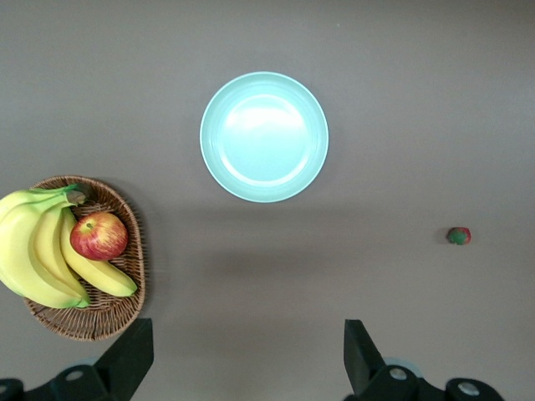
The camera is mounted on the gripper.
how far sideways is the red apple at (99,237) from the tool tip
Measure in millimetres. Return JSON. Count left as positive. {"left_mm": 243}
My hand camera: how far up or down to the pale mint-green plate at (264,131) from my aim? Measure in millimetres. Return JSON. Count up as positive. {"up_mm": 146}
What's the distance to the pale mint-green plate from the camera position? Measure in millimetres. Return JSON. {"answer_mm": 516}
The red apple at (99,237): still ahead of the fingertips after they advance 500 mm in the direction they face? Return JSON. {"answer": false}
